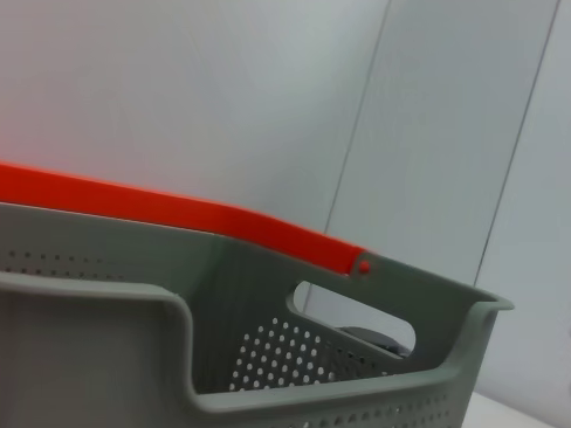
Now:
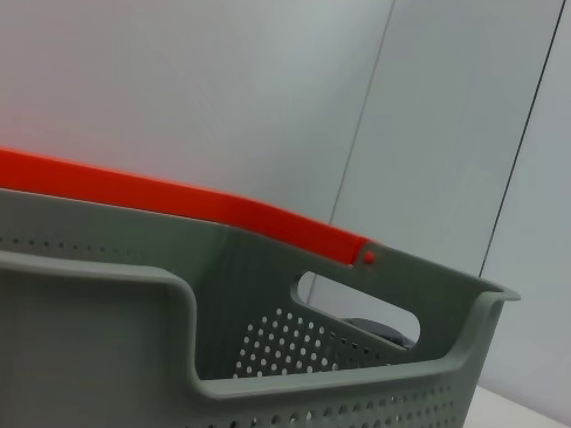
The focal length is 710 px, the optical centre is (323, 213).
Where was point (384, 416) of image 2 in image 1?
[380, 427]
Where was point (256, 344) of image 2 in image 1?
[253, 353]
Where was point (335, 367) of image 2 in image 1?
[331, 377]
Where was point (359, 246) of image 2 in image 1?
[355, 255]
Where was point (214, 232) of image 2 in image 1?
[210, 242]
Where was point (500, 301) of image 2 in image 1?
[493, 310]
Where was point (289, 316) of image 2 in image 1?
[285, 325]
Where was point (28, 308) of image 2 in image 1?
[27, 326]
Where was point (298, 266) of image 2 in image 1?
[294, 275]
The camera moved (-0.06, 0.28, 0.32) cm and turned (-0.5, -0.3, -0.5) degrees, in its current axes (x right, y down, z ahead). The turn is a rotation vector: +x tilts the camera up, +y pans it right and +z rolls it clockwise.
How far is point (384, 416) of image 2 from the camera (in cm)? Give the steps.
In image 1: (380, 427)
Lens distortion: small
Corrected for the turn = (380, 427) rotated by (0.5, 0.3, 0.5) degrees = (382, 421)
Shift in y = 421 − 416 = 5 px, too small to triangulate
Depth ≈ 31.7 cm
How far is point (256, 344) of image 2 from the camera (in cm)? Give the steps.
In image 1: (253, 353)
Lens distortion: small
Corrected for the turn = (253, 353) rotated by (0.5, 0.3, 0.5) degrees = (256, 346)
Shift in y = 346 − 344 = 2 px, too small to triangulate
Depth ≈ 53.5 cm
